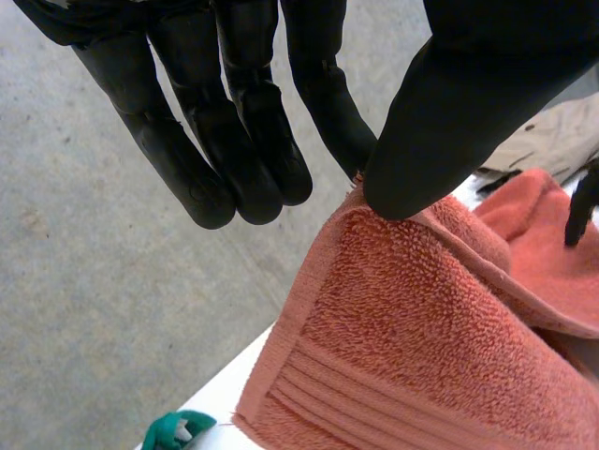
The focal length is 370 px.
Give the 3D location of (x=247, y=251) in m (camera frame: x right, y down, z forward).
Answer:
(-0.106, 0.047, 0.741)

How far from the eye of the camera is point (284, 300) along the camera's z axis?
2.544ft

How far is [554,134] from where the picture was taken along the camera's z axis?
24.36 inches

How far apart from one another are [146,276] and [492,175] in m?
0.650

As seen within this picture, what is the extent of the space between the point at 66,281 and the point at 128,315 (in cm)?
11.2

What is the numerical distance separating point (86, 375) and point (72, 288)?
147 millimetres

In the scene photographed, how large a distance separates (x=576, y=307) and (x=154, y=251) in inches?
24.09

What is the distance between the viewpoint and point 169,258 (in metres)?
0.670

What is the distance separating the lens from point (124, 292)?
0.633 m

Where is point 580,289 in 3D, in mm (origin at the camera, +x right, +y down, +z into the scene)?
(286, 62, 371)

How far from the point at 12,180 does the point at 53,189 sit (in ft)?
0.179

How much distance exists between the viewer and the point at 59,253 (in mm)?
590

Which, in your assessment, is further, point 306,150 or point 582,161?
point 306,150

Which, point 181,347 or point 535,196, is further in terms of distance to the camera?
point 181,347

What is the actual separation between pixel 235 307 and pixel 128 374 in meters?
0.217

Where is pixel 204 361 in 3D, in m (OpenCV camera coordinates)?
(-0.182, 0.253, 0.697)

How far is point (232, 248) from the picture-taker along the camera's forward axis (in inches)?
28.59

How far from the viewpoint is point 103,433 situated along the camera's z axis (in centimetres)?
61.3

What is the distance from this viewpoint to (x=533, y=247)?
47.5cm

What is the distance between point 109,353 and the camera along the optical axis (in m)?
0.619

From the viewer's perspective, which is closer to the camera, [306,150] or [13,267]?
[13,267]
